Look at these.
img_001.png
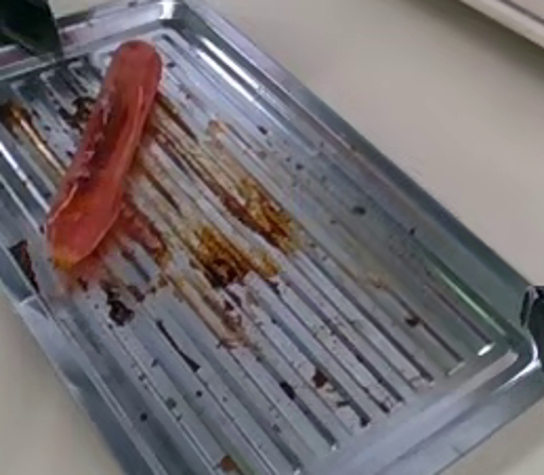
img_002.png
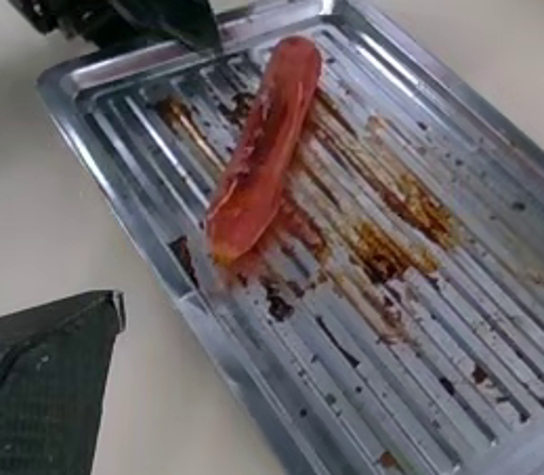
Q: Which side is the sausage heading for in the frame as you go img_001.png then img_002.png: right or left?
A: right
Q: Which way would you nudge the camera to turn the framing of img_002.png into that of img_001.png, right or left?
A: right
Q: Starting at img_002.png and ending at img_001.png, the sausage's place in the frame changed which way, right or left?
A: left
